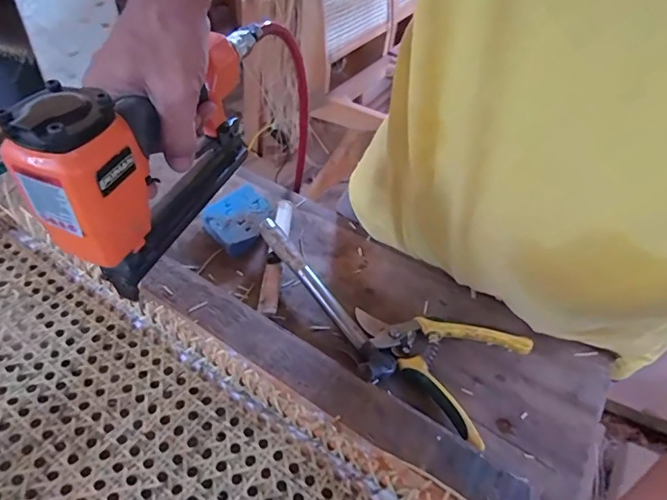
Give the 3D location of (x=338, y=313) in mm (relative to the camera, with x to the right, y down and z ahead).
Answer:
(5, 69, 508)

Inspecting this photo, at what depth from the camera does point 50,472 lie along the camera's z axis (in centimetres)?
28.2

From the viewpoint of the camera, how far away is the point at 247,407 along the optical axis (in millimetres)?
339

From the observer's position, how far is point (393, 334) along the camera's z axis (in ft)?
1.693

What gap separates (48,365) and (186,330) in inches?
4.12

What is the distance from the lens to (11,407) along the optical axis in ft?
1.007

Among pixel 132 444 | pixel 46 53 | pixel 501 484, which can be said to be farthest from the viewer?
pixel 46 53

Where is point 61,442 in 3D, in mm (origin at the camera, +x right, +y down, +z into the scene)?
(-181, 129, 297)

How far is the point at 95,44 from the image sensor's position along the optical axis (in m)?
1.850

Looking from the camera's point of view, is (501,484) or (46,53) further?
(46,53)

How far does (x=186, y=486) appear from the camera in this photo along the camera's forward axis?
293mm

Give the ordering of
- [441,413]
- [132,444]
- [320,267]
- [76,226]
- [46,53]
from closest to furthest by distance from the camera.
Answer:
[76,226]
[132,444]
[441,413]
[320,267]
[46,53]

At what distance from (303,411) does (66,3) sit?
81.40 inches

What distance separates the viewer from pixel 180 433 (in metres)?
0.319

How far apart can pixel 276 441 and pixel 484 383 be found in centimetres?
26.3

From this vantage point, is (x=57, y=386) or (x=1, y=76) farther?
(x=1, y=76)

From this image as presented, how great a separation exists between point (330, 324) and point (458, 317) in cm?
15.2

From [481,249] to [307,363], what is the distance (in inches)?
6.98

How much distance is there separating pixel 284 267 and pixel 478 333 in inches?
9.23

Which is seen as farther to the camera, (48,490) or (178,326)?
(178,326)

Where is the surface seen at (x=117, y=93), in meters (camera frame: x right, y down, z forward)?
(-0.144, -0.104, 0.299)

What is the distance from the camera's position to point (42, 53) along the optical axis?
1693 mm

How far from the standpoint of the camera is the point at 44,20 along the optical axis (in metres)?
1.676
